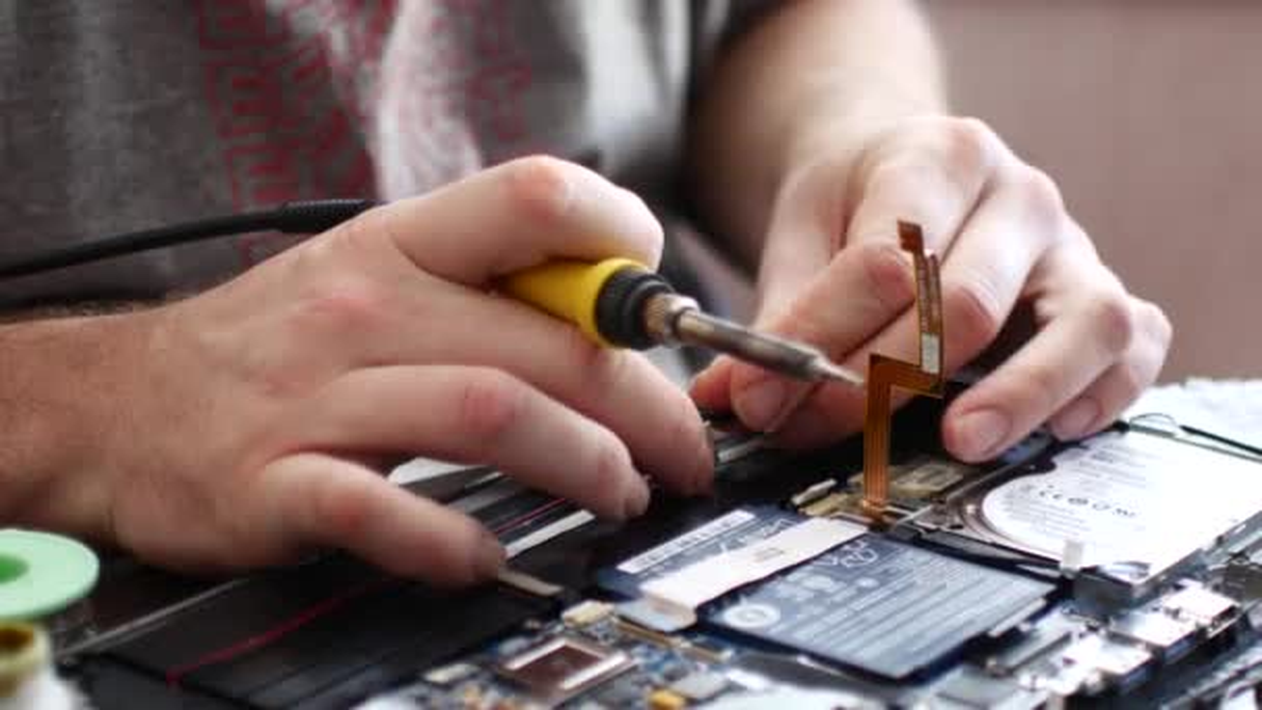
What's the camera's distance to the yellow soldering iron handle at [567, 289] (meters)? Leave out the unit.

0.491

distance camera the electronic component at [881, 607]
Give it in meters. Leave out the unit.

0.455

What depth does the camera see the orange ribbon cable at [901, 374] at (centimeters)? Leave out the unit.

51.8

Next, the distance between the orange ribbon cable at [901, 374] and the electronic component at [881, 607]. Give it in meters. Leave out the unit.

0.077

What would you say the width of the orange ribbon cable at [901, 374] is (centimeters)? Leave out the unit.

1.6

